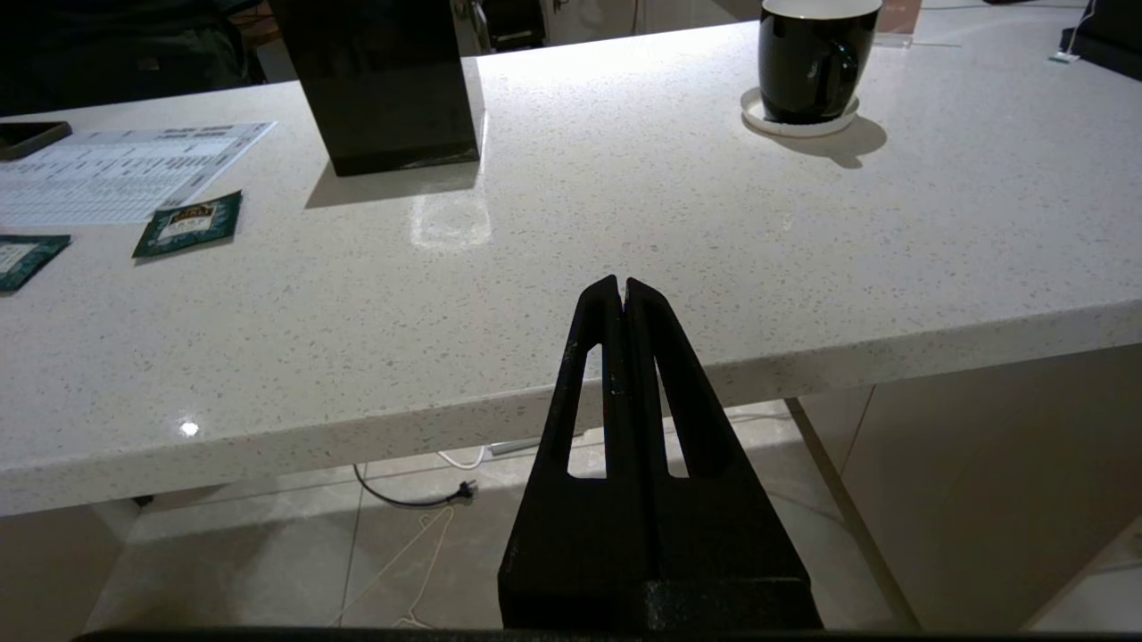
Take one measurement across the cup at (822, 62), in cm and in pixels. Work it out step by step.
Real span ≈ 8.4 cm
Edge pixels: (758, 62), (866, 62)
Apparent span = 866 − 758 = 108 px
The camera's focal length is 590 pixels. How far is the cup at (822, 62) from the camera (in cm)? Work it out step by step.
Distance = focal length × real span ÷ apparent span = 590 × 8.4 ÷ 108 = 45.9 cm
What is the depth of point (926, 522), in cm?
85.8
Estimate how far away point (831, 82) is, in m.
0.470
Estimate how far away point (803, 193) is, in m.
0.445
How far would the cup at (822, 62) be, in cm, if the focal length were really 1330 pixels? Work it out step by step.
Distance = focal length × real span ÷ apparent span = 1330 × 8.4 ÷ 108 = 103.4 cm
